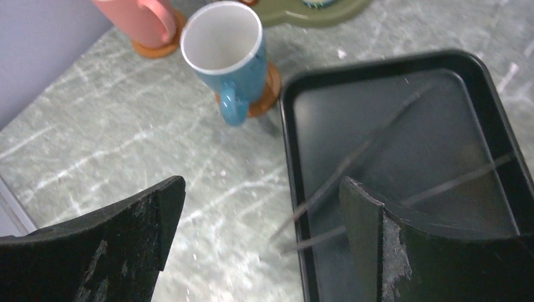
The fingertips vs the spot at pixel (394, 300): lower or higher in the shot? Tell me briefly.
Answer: The fingertips are higher in the shot.
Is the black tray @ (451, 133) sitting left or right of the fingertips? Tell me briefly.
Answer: I'd say right.
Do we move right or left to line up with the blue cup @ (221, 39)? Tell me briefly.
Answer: That's left.
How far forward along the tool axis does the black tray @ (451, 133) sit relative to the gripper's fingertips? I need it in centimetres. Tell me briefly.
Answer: Around 13.7 cm to go.
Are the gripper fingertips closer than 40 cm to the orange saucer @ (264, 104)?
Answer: yes
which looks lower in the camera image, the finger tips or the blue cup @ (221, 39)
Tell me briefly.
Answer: In the camera image, the finger tips appear lower than the blue cup @ (221, 39).
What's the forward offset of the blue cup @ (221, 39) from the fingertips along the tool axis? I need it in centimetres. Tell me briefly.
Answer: Approximately 21.4 cm.
